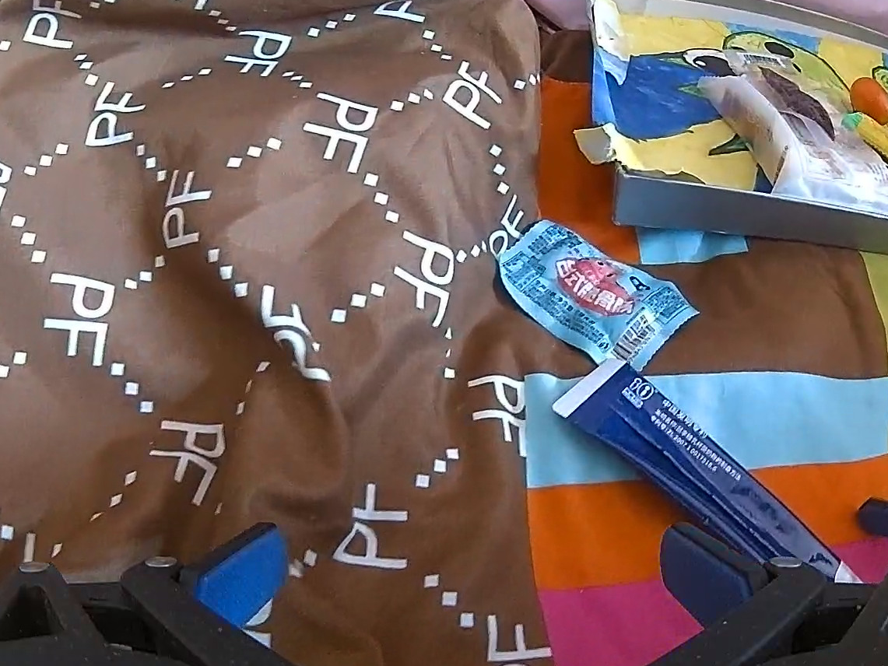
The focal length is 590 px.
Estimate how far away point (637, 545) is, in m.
0.219
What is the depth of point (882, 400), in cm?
24.9
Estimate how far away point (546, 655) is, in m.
0.184
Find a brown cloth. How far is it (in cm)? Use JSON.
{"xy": [187, 177], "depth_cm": 19.4}
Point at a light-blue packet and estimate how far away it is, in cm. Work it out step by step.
Location: (590, 299)
Edges: (512, 244), (664, 342)
Span in pixels = √((664 − 512)² + (342 − 244)²) = 181 px
Actual span ≈ 8.8 cm
Depth = focal length × actual span ÷ span in pixels = 590 × 8.8 ÷ 181 = 28.7 cm
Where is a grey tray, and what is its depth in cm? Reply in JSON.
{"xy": [646, 198], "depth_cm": 26.3}
